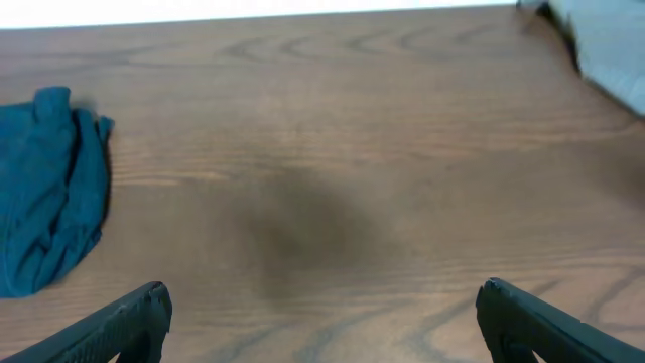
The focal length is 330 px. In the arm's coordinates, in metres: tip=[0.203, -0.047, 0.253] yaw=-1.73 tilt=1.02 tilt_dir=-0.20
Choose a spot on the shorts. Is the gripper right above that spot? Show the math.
Shorts: pixel (45, 192)
Where the gripper would land: (307, 359)
Error right in the image ~ -0.297 m
Error up in the image ~ 0.159 m
Image right, in the arm's axes = (cos(yaw), sin(yaw)) = (cos(-1.73), sin(-1.73)) = (-0.159, -0.987)
Image up, in the arm's axes = (-sin(yaw), cos(yaw)) = (0.987, -0.159)
Move = error right * image right + error up * image up = -0.297 * (-0.159, -0.987) + 0.159 * (0.987, -0.159) = (0.204, 0.268) m
New position = tip + move = (0.203, -0.047) + (0.204, 0.268) = (0.407, 0.221) m
Distance to move = sqrt(0.204**2 + 0.268**2) = 0.337 m
Lined up (within 0.02 m)? 0.337 >= 0.02, so no
